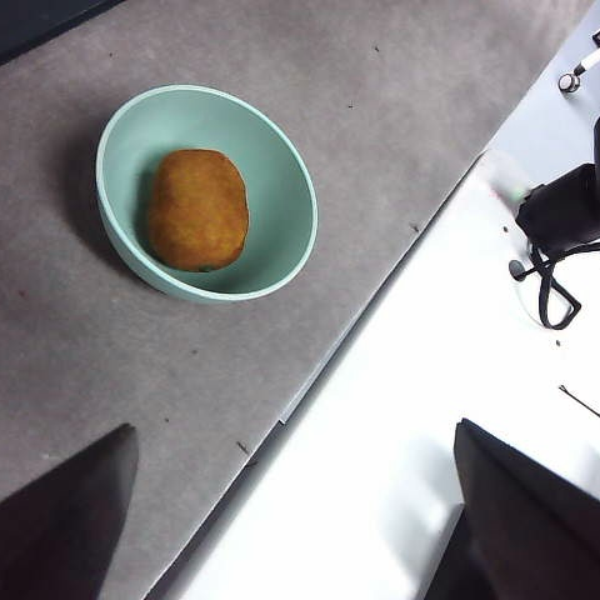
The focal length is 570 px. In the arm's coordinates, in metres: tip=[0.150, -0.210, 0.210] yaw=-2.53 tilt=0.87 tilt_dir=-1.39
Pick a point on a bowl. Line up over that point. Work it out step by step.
Bowl: pixel (173, 118)
Where the gripper would land: (129, 501)
Offset right in the picture: about -0.008 m (measured parallel to the ground, though from here the point appears right of the landing spot)
Offset up in the picture: about 0.198 m
Picture right, in the arm's axes = (cos(yaw), sin(yaw)) = (cos(-2.53), sin(-2.53)) = (-0.819, -0.574)
Picture up, in the arm's axes = (-sin(yaw), cos(yaw)) = (0.574, -0.819)
Move = offset right * picture right + offset up * picture up = -0.008 * (-0.819, -0.574) + 0.198 * (0.574, -0.819) = (0.120, -0.158) m
New position = tip + move = (0.150, -0.210) + (0.120, -0.158) = (0.270, -0.368) m
Distance to move = sqrt(0.120^2 + (-0.158)^2) = 0.198 m
Lined up already (within 0.02 m)? 0.198 >= 0.02, so no
